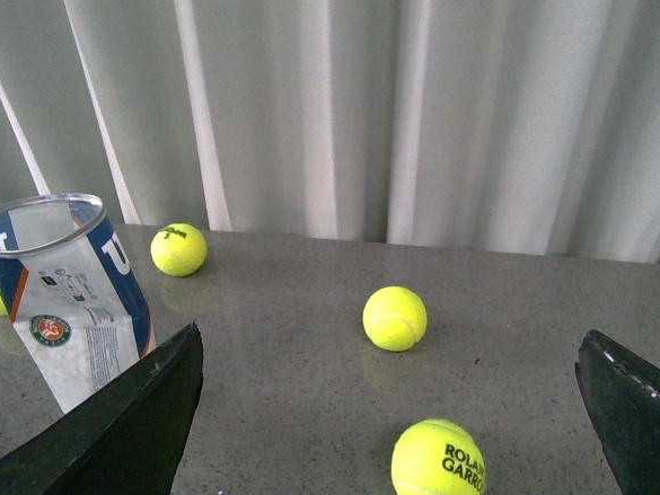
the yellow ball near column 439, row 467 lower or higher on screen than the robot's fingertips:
Lower.
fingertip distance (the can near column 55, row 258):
9.1 inches.
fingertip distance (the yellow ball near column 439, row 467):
9.7 inches.
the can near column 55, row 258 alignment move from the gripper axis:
Left 6.8 inches, then down 2.6 inches.
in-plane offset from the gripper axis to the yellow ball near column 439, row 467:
Right 2.2 inches, then down 8.4 inches.
